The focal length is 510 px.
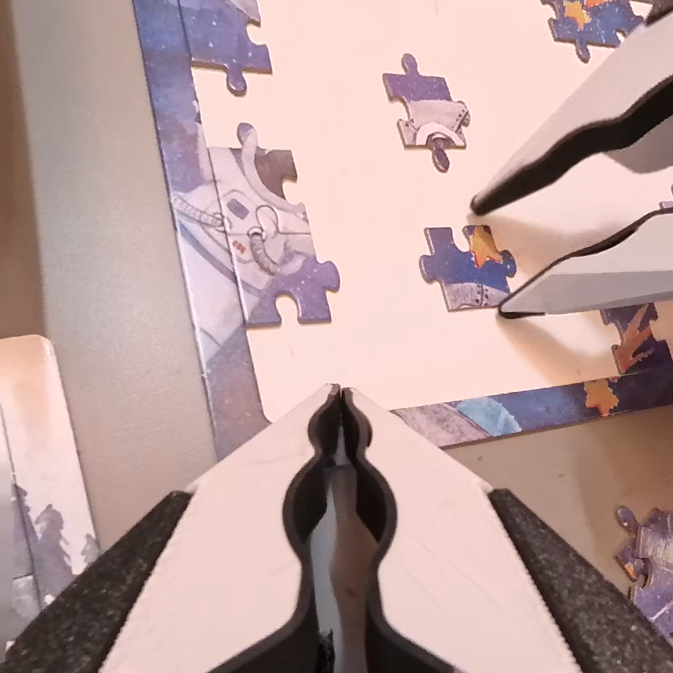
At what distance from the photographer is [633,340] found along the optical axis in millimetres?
199

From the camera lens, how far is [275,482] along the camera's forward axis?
0.308 ft

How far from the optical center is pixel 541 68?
247 mm

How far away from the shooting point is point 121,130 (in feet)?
0.571

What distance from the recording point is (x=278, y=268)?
0.169 m

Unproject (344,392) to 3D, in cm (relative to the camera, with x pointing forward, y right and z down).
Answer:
(13.2, 0.2, 1.6)

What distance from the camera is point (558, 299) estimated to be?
169 millimetres

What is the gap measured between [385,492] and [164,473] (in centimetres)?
6.9

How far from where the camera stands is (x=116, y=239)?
0.158 metres

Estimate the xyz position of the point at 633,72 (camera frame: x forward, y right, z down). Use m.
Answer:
(0.163, 0.085, -0.072)

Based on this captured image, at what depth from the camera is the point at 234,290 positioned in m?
0.161

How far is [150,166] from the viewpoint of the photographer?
0.172 metres

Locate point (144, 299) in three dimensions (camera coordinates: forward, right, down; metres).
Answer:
(0.152, -0.055, -0.008)
